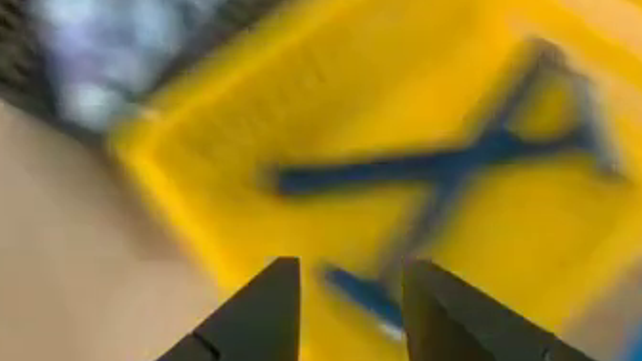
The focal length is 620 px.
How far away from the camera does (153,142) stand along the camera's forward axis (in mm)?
176

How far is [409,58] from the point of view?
22.6 cm

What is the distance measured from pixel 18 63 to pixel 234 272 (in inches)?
5.74

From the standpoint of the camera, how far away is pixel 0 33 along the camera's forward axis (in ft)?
0.809

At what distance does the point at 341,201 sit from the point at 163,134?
0.069 metres

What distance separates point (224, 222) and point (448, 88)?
0.320 ft

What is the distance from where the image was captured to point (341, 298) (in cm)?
19.8

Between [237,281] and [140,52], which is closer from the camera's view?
[237,281]

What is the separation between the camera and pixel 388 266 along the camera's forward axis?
19.3 cm

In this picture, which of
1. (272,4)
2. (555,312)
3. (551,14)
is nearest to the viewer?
(555,312)

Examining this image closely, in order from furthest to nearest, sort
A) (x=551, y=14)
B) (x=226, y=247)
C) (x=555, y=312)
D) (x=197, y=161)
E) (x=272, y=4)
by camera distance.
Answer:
1. (x=272, y=4)
2. (x=551, y=14)
3. (x=197, y=161)
4. (x=226, y=247)
5. (x=555, y=312)

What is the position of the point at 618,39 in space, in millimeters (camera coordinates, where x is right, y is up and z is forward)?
(95, 45, 199)

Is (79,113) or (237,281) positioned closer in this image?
(237,281)

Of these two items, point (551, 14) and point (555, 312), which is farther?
point (551, 14)

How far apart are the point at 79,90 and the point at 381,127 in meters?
0.114

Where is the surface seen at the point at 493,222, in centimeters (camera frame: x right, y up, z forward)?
(5.7, -1.4, 20.6)

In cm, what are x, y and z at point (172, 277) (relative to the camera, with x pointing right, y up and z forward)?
(-5.2, -3.4, 21.5)

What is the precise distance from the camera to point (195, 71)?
216mm

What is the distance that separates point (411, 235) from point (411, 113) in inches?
2.22

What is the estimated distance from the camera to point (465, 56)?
0.238 meters

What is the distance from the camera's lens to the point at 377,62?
0.217 metres

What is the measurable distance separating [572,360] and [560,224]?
141mm

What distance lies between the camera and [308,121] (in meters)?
0.213
